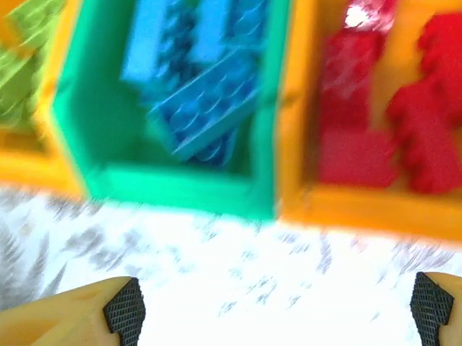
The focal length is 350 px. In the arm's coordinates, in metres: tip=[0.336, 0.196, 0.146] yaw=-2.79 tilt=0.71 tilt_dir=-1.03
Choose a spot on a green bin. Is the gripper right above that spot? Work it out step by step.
Green bin: pixel (182, 186)
Where the gripper would land: (310, 266)
Error right in the image ~ -0.069 m
Error up in the image ~ 0.047 m
Image right, in the arm's axes = (cos(yaw), sin(yaw)) = (cos(-2.79), sin(-2.79)) = (-0.939, -0.344)
Image up, in the arm's axes = (-sin(yaw), cos(yaw)) = (0.344, -0.939)
Move = error right * image right + error up * image up = -0.069 * (-0.939, -0.344) + 0.047 * (0.344, -0.939) = (0.081, -0.020) m
Target = tip + move = (0.336, 0.196) + (0.081, -0.020) = (0.417, 0.176) m
Distance to move = sqrt(0.081**2 + (-0.020)**2) = 0.083 m
Lined up (within 0.02 m)? 0.083 >= 0.02, so no
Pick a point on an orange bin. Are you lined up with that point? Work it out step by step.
Orange bin: pixel (21, 168)
Where the gripper would land: (310, 266)
Error right in the image ~ -0.181 m
Error up in the image ~ 0.064 m
Image right, in the arm's axes = (cos(yaw), sin(yaw)) = (cos(-2.79), sin(-2.79)) = (-0.939, -0.344)
Image up, in the arm's axes = (-sin(yaw), cos(yaw)) = (0.344, -0.939)
Move = error right * image right + error up * image up = -0.181 * (-0.939, -0.344) + 0.064 * (0.344, -0.939) = (0.192, 0.002) m
Target = tip + move = (0.336, 0.196) + (0.192, 0.002) = (0.528, 0.198) m
Distance to move = sqrt(0.192**2 + 0.002**2) = 0.192 m
Lined up (within 0.02 m)? 0.192 >= 0.02, so no
